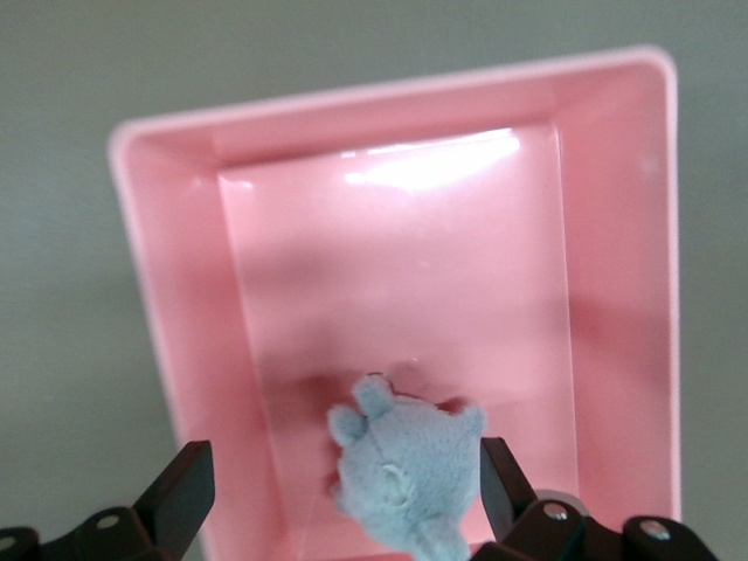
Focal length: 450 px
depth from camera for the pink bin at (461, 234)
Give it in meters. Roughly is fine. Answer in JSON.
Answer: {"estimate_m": 0.30}
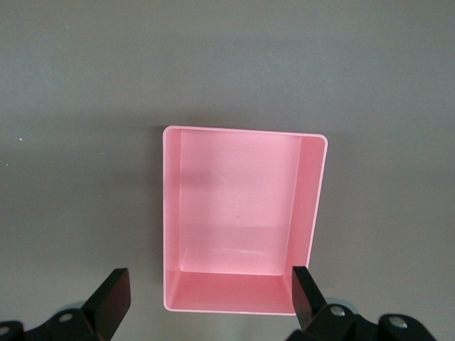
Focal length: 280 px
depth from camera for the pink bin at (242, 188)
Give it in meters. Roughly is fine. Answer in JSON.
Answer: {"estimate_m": 0.52}
